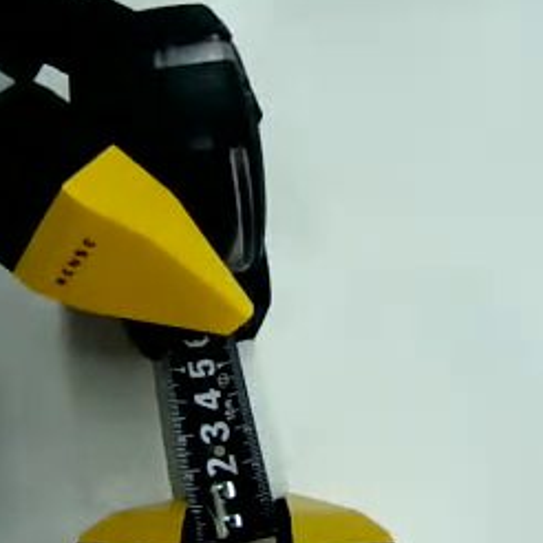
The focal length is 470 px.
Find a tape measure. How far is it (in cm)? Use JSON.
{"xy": [210, 429], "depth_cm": 11.3}
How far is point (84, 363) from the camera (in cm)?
14.8
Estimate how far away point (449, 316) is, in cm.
15.3
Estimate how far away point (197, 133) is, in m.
0.101
